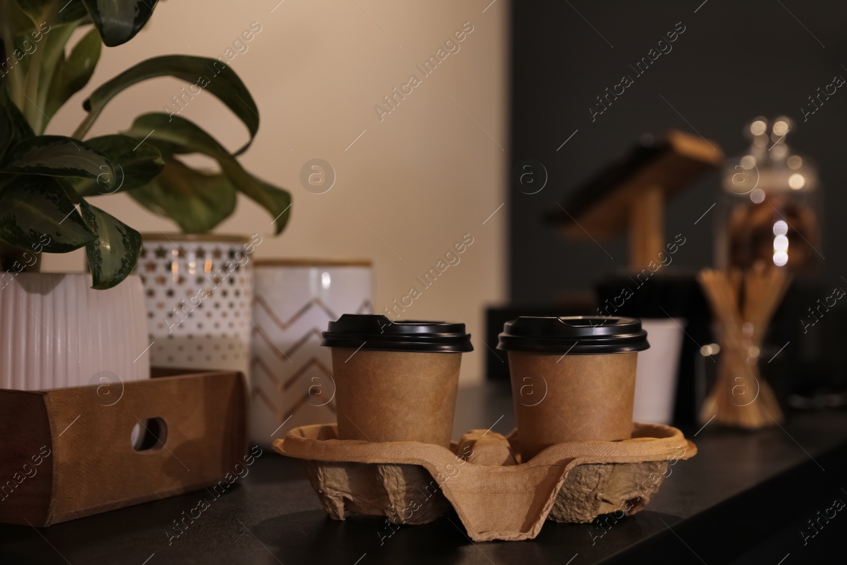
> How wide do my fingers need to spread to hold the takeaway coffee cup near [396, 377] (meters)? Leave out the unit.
0.077
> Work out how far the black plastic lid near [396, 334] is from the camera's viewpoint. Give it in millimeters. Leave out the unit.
606
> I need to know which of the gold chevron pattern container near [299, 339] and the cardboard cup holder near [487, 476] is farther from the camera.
gold chevron pattern container
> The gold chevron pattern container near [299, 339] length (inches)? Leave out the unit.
5.3
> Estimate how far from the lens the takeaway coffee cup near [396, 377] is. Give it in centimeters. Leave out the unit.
60.8
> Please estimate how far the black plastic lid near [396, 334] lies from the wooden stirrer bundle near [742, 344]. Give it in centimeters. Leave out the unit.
44.8
